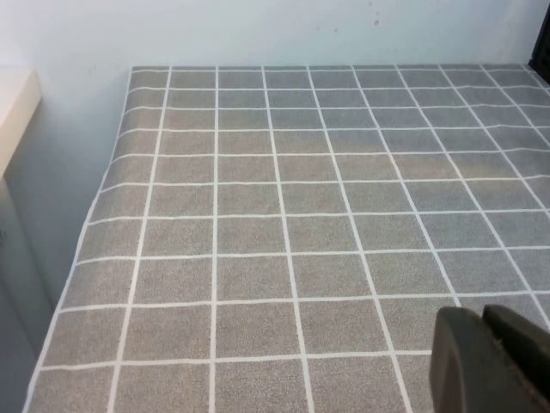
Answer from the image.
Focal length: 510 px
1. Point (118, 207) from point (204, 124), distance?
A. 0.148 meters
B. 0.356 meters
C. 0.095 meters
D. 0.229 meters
A. 0.148 meters
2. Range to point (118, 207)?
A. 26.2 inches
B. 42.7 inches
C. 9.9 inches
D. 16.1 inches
D. 16.1 inches
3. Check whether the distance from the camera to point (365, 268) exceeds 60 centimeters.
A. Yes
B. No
B. No
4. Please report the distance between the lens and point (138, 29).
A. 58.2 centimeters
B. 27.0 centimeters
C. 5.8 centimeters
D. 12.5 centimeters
A. 58.2 centimeters
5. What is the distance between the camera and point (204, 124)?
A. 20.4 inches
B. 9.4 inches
A. 20.4 inches
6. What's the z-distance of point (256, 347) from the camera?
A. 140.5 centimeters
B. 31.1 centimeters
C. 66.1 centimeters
B. 31.1 centimeters
